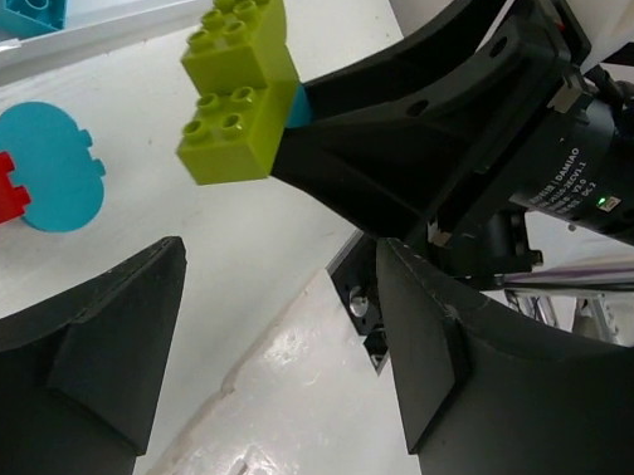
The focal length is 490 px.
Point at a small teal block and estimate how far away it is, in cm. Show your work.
Pixel: (47, 146)
Opposite edges: (26, 103), (78, 227)
Size in the image = sqrt((78 - 26)**2 + (227 - 103)**2) = 134 px
True size ~ 6.2 cm
Depth = focal length * true size / size in the image = 490 * 6.2 / 134 = 22.7 cm
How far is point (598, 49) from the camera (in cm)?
17.0
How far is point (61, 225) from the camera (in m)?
0.229
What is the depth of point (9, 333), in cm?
7.6
